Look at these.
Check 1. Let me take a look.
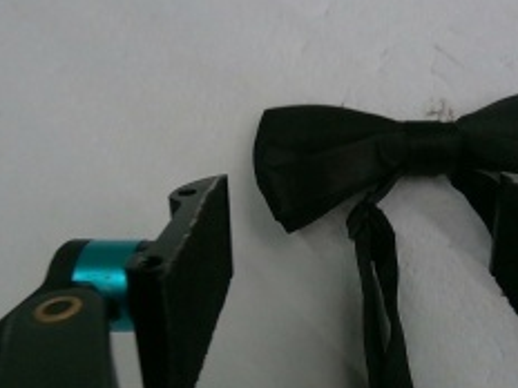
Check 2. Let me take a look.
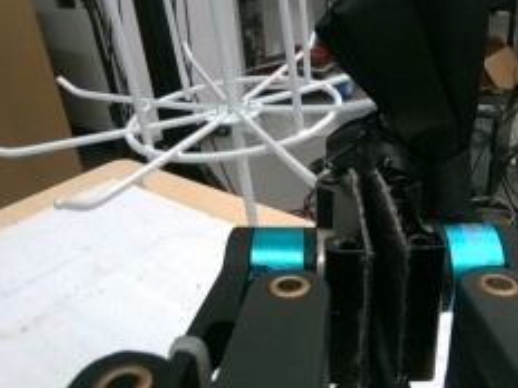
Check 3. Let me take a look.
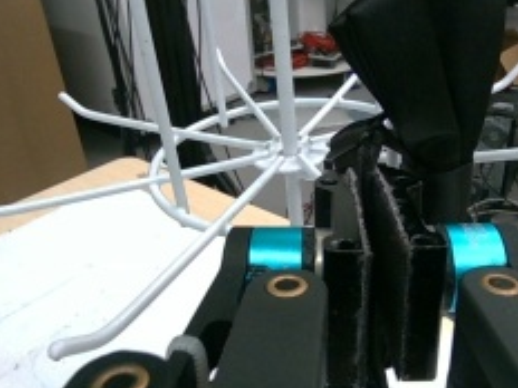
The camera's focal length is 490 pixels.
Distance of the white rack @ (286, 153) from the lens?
172 millimetres
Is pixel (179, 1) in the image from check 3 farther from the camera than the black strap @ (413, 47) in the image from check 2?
yes
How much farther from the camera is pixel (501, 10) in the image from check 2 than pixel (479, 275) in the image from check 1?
2488 millimetres
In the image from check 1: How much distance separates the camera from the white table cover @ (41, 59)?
186 millimetres
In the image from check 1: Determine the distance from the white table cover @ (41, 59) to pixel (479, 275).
169 millimetres
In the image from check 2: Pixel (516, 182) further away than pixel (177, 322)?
yes
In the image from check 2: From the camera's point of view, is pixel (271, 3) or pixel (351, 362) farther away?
pixel (271, 3)
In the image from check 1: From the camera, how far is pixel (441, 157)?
140 millimetres
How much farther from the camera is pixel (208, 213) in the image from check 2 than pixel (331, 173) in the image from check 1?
443 millimetres
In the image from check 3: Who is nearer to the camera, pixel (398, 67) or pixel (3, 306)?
pixel (398, 67)
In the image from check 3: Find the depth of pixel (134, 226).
525 millimetres
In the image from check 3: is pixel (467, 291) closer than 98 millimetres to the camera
yes
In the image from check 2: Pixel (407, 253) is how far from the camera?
77 millimetres
